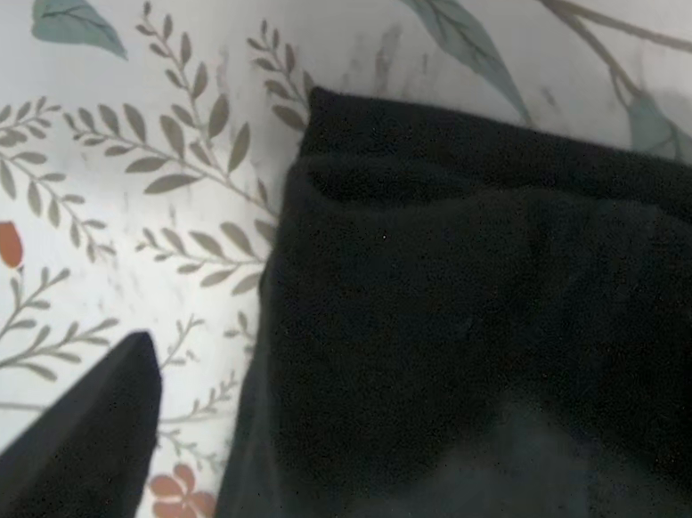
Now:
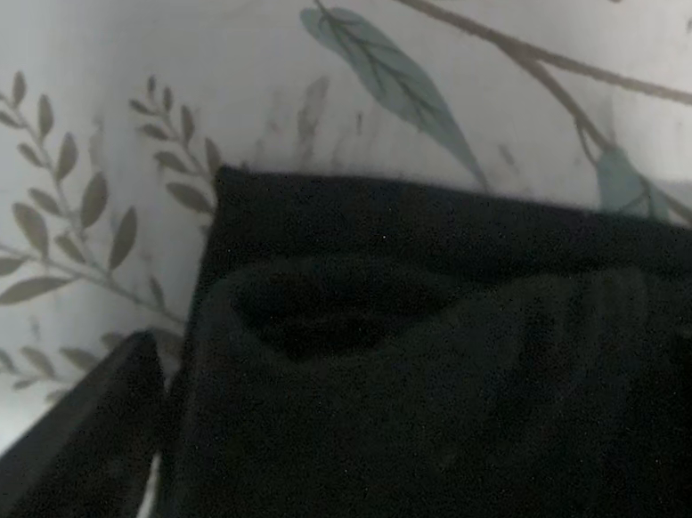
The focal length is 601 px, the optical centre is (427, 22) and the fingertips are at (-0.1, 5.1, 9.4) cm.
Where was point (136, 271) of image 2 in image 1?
[248, 174]
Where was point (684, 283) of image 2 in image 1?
out of view
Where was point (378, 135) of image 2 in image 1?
[439, 74]
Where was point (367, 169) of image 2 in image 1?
[430, 101]
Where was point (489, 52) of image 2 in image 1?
[535, 8]
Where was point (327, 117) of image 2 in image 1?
[399, 58]
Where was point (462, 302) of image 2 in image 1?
[481, 195]
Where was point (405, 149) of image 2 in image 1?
[462, 86]
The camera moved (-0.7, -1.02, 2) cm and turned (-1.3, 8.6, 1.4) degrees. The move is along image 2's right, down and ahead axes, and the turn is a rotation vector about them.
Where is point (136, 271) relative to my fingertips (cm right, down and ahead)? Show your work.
Match in image 1: (248, 174)
Lens distortion: small
Corrected for the turn = (248, 174) rotated by (1.3, -8.6, -1.4) degrees = (150, 174)
Shift in y = 174 - 271 = -97 px
Pixels from centre = 174 - 22 = 152 px
Depth = (focal length * move down - pixels from centre * move ahead) / shift = (601 * (-1.02) - 152 * 2) / (-97) = (-613.02 - 304) / (-97) = -917.02 / (-97) = 9.5 cm
Right of the camera ≈ -4.6 cm
Down from the camera ≈ 3.7 cm
From the fingertips = (right, down, depth) - fingertips = (-4.6, 3.7, 9.5) - (-0.1, 5.1, 9.4) = (-4.5, -1.4, 0.1) cm
Would closing now pinch that exact spot? maybe
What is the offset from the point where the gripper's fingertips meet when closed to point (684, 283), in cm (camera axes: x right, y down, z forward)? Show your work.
Match in image 1: out of view, so can't triangulate
Depth ≈ 9.9 cm
Right of the camera ≈ 4.2 cm
Down from the camera ≈ 4.0 cm
From the fingertips = (right, down, depth) - fingertips = (4.2, 4.0, 9.9) - (-0.1, 5.1, 9.4) = (4.3, -1.1, 0.5) cm
Would closing now pinch that exact spot? maybe
